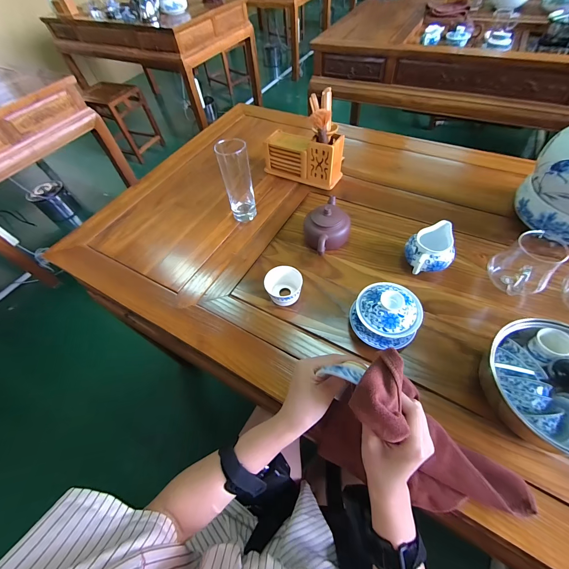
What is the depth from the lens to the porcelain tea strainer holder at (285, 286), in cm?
48.1
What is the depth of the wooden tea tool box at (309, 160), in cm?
67.6
